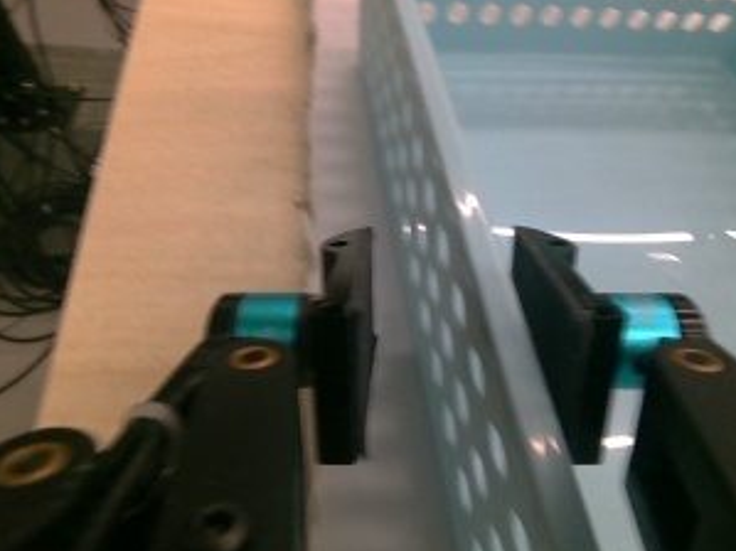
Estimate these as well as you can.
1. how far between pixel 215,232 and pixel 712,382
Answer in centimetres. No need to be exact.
18 centimetres
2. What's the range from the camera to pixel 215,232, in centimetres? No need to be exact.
21 centimetres
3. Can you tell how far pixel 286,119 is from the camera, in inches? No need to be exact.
10 inches
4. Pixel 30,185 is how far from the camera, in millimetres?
955 millimetres
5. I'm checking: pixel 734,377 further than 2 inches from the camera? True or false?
true
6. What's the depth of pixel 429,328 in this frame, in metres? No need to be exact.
0.15 metres
